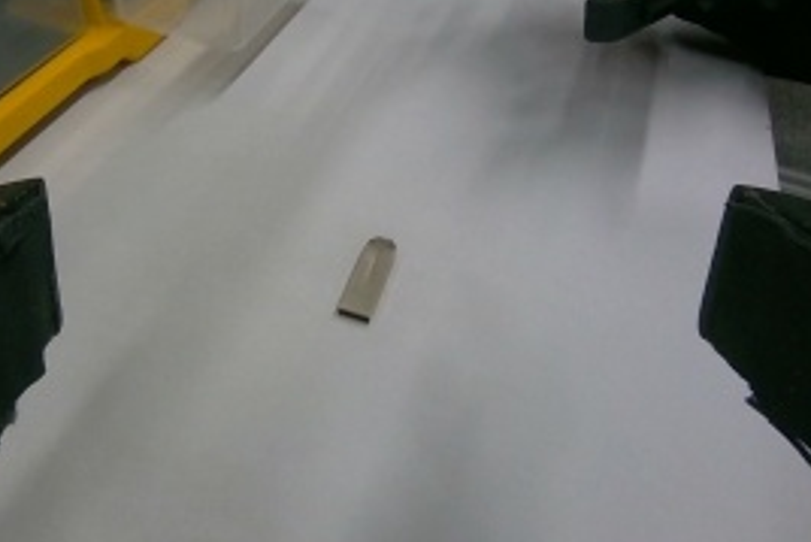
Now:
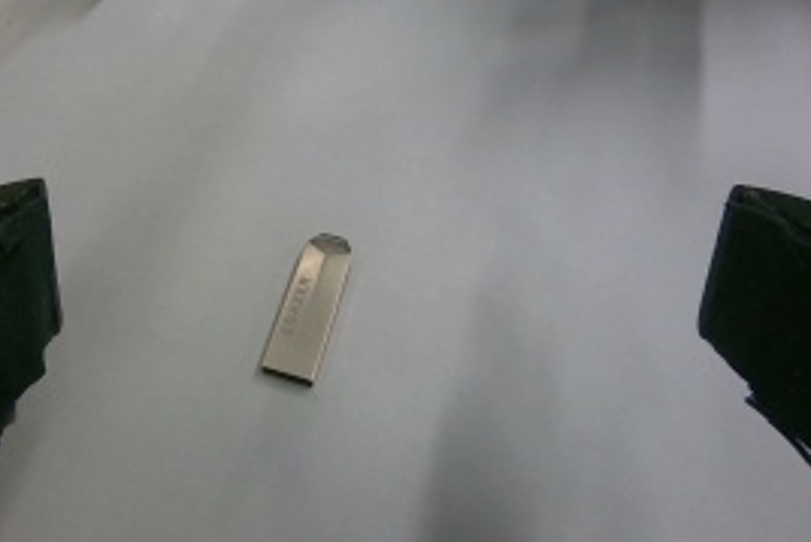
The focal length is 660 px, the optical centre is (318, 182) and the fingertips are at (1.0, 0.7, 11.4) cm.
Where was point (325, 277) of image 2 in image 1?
[379, 262]
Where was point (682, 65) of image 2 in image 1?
[631, 143]
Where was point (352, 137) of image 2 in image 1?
[398, 180]
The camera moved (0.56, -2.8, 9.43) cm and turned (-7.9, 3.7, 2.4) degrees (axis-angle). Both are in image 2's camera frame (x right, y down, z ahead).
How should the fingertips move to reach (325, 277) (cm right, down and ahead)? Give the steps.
Same point in image 1: (379, 262)
Lens distortion: small
Without the rotation = (379, 262) rotated by (7.9, -3.7, -2.4) degrees = (337, 169)
Shift in y = 169 − 277 = -108 px
Pixels from centre = 169 − 182 = -13 px
Depth = (focal length × move down − pixels from centre × move ahead) / shift = (660 × (-2.8) − (-13) × 9.43) / (-108) = (-1848 − (-122.59)) / (-108) = -1725.41 / (-108) = 16.0 cm
Right of the camera = (x − centre x) × depth / focal length = (325 − 318) × 16.0 / 660 = 0.2 cm
Down from the camera = (y − centre y) × depth / focal length = (277 − 182) × 16.0 / 660 = 2.3 cm
Offset = (right, down, depth) − fingertips = (0.2, 2.3, 16.0) − (1.0, 0.7, 11.4) = (-0.8, 1.6, 4.6) cm
Between the fingers? no
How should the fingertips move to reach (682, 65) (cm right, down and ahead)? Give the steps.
Same point in image 1: (631, 143)
Lens distortion: small
Without the rotation = (631, 143) rotated by (7.9, -3.7, -2.4) degrees = (582, 41)
Shift in x = 582 − 682 = -100 px
Pixels from centre = 582 − 318 = 264 px
Depth = (focal length × move right − pixels from centre × move ahead) / shift = (660 × 0.56 − 264 × 9.43) / (-100) = (369.6 − 2489.52) / (-100) = -2119.92 / (-100) = 21.2 cm
Right of the camera = (x − centre x) × depth / focal length = (682 − 318) × 21.2 / 660 = 11.7 cm
Down from the camera = (y − centre y) × depth / focal length = (65 − 182) × 21.2 / 660 = -3.8 cm
Offset = (right, down, depth) − fingertips = (11.7, -3.8, 21.2) − (1.0, 0.7, 11.4) = (10.7, -4.5, 9.8) cm
Between the fingers? no
